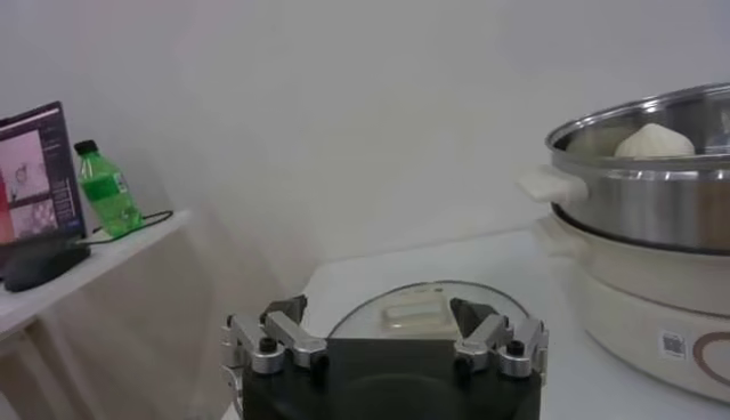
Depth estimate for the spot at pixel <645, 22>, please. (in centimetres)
56.1 cm

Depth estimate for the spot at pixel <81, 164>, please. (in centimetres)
62.3 cm

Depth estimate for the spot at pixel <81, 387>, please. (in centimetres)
118.2 cm

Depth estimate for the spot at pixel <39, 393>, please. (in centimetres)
114.0 cm

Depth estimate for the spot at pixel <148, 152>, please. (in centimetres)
82.6 cm

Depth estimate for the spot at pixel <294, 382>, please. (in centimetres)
13.8 cm

